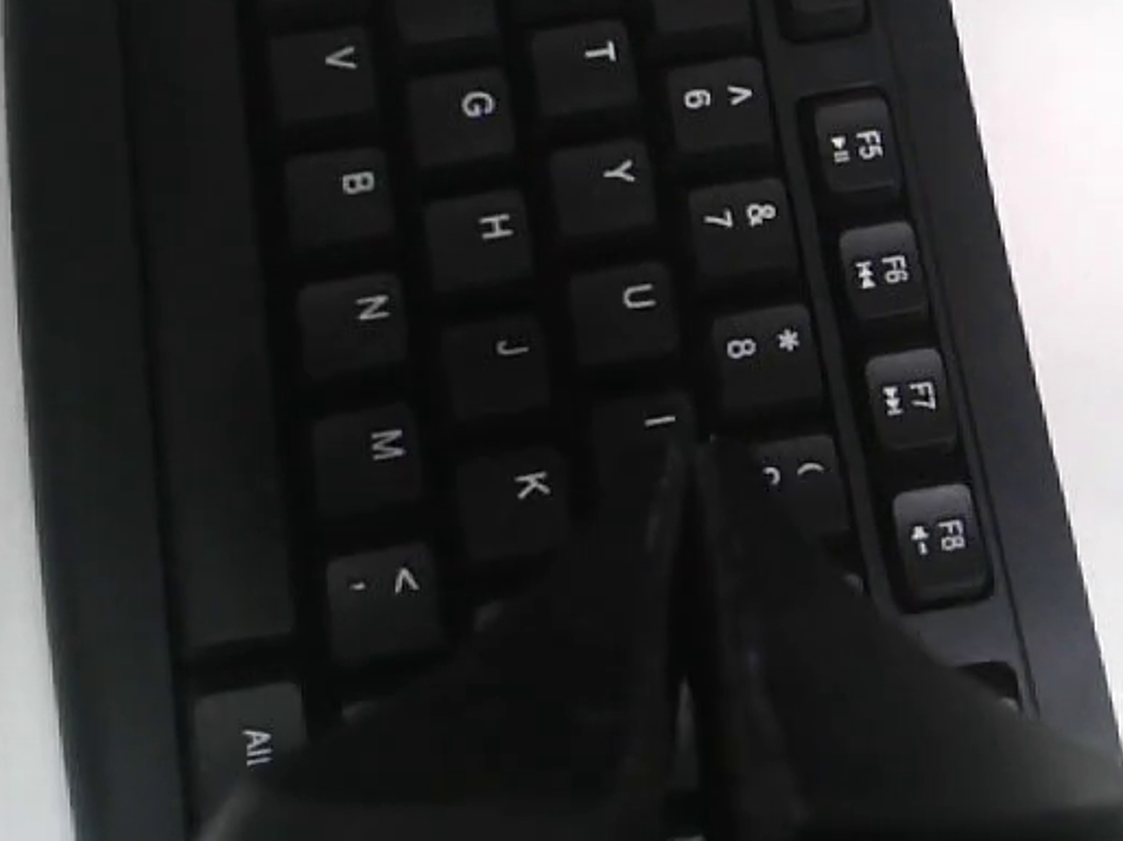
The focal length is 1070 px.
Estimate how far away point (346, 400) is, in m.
0.149
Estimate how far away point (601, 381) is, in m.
0.150
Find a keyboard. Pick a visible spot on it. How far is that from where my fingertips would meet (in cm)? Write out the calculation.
Where the fingertips would meet: pixel (687, 577), depth ≈ 12.0 cm
Keyboard: pixel (416, 121), depth ≈ 15.6 cm
Forward = object depth - fingertip depth = 15.6 - 12.0 = 3.6 cm
Right of the fingertips ≈ -3.9 cm
Down from the fingertips ≈ -5.6 cm
Distance = sqrt(forward^2 + right^2 + down^2) = sqrt(3.6^2 + (-3.9)^2 + (-5.6)^2) = 7.7 cm
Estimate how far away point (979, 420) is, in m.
0.151
